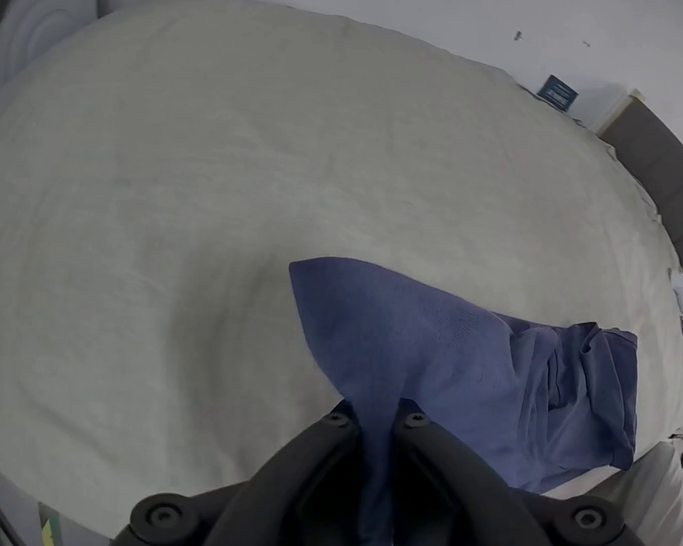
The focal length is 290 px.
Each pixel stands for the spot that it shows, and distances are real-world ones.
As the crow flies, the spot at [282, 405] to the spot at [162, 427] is 8.7 centimetres.
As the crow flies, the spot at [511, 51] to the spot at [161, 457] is 134.8 centimetres.
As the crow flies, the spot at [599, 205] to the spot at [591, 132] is 74.9 centimetres.
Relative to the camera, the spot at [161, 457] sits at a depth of 14.2 centimetres.
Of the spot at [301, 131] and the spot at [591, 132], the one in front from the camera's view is the spot at [301, 131].
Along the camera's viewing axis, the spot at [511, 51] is 73.6 centimetres out.
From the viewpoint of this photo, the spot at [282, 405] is 18.0 centimetres away.
